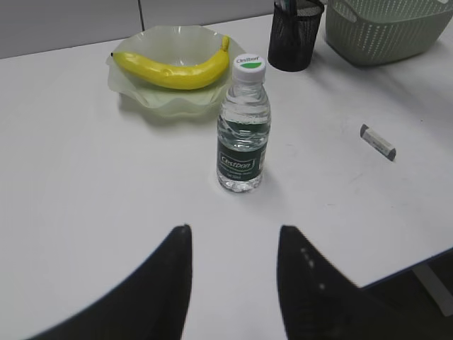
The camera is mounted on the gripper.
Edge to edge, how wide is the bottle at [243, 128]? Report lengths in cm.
5.6cm.
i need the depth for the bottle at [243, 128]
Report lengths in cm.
35.5cm.
